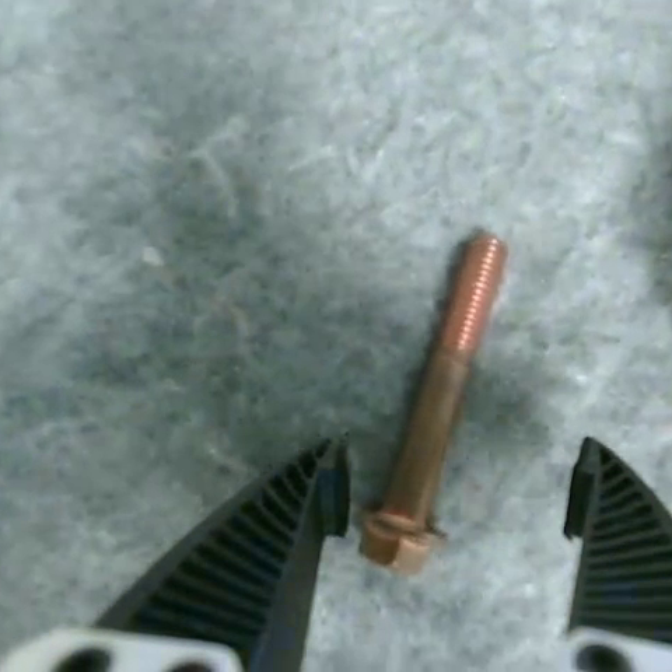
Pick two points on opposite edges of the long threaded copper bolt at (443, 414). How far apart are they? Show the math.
Physical size ≈ 7.3 cm
Edge pixels: (389, 566), (504, 244)
Size in pixels = sqrt((504 - 389)^2 + (566 - 244)^2) = 342 px
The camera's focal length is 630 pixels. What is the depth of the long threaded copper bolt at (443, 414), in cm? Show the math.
Depth = focal length * physical size / size in pixels = 630 * 7.3 / 342 = 13.4 cm
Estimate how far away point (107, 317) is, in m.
0.146
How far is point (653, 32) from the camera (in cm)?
15.3
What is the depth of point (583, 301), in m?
0.143
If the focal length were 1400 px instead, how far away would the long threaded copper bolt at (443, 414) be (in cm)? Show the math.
Depth = focal length * physical size / size in pixels = 1400 * 7.3 / 342 = 29.9 cm
